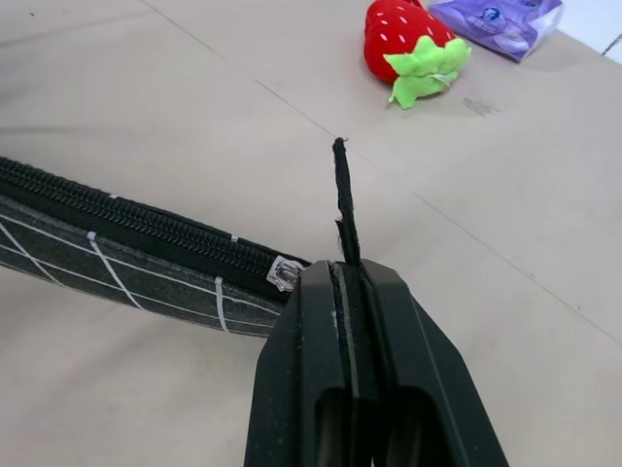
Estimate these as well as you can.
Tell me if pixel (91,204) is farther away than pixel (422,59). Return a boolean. False
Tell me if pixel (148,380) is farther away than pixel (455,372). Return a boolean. True
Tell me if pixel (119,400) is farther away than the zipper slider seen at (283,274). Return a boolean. True
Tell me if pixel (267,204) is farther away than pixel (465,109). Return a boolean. False
